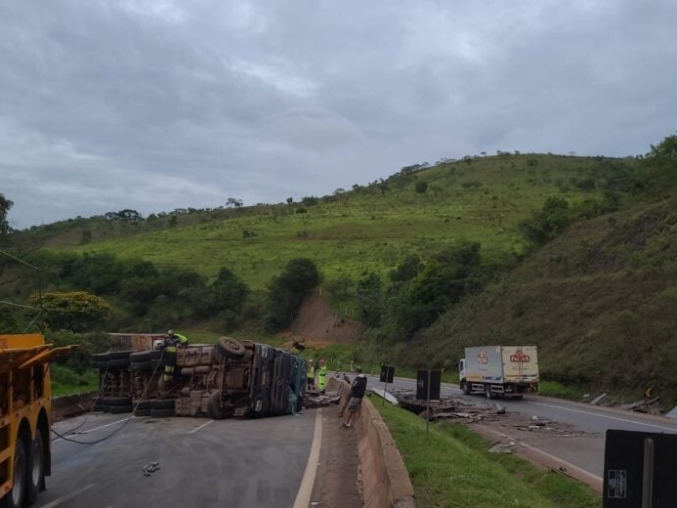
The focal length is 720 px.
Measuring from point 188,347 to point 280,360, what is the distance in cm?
303

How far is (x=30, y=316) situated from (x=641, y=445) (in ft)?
25.0

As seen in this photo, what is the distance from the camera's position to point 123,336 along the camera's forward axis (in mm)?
31417

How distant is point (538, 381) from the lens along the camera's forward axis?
36.4 metres

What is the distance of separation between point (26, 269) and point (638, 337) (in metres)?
30.7

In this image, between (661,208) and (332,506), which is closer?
(332,506)

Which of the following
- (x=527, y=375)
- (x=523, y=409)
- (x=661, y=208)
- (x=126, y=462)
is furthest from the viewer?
(x=661, y=208)

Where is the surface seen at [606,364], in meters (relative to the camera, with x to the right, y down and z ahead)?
(12.73, 5.28, 34.24)

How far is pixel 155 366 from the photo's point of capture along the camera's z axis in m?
21.1

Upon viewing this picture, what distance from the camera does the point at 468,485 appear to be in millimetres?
9325

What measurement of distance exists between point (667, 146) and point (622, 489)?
210 ft

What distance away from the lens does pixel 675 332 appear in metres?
31.6

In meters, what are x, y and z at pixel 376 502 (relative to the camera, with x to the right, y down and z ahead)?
(0.44, 2.90, 8.35)

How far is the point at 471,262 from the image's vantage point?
215 feet

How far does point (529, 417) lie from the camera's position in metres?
24.9

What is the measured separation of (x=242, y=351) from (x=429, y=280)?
150ft

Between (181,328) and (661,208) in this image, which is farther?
(181,328)

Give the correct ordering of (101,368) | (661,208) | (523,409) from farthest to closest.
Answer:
(661,208) → (523,409) → (101,368)

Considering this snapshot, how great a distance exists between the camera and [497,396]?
3538cm

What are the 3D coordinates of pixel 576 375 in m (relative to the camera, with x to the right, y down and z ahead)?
(11.88, 6.06, 35.85)

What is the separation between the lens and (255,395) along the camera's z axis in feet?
68.7

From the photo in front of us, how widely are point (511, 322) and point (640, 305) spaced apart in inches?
496

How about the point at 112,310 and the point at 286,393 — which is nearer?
the point at 286,393
